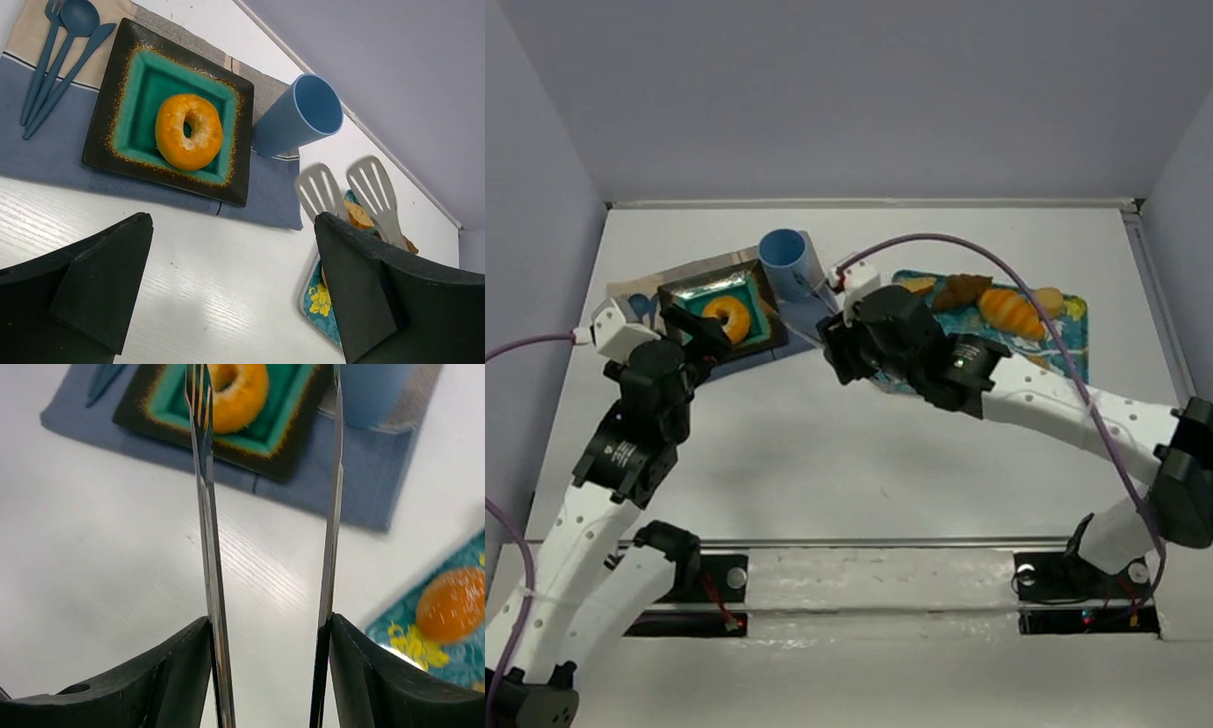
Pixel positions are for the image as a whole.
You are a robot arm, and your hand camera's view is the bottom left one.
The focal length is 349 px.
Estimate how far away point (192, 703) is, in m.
0.114
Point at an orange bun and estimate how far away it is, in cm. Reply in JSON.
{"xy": [455, 603], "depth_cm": 30.0}
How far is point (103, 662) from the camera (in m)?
0.346
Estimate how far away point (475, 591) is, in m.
0.298
